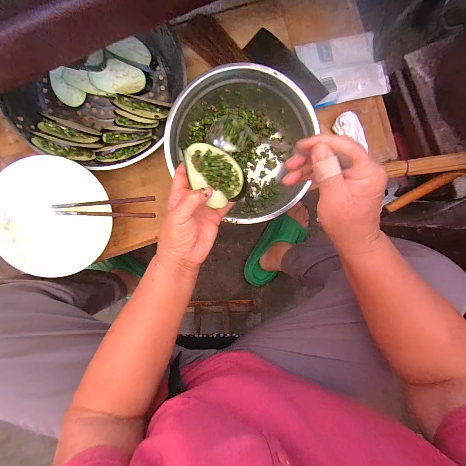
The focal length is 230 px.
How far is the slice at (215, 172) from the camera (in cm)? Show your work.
Opposite edges: (188, 147), (236, 198)
Real span ≈ 9.7 cm
Span in pixels = √((236 − 188)² + (198 − 147)²) = 70 px
Distance from the camera = focal length × real span / span in pixels = 230 × 9.7 / 70 = 31.9 cm
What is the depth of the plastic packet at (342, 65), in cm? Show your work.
Opposite edges: (295, 51), (373, 36)
Real span ≈ 15.5 cm
Span in pixels = √((373 − 295)² + (51 − 36)²) = 79 px
Distance from the camera = focal length × real span / span in pixels = 230 × 15.5 / 79 = 45.1 cm
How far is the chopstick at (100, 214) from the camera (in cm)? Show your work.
Opposite edges: (54, 213), (155, 216)
Real span ≈ 16.6 cm
Span in pixels = √((155 − 54)² + (216 − 213)²) = 101 px
Distance from the camera = focal length × real span / span in pixels = 230 × 16.6 / 101 = 37.8 cm
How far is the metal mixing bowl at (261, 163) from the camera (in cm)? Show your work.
Opposite edges: (241, 63), (241, 224)
Real span ≈ 28.5 cm
Span in pixels = 224 − 63 = 161 px
Distance from the camera = focal length × real span / span in pixels = 230 × 28.5 / 161 = 40.7 cm
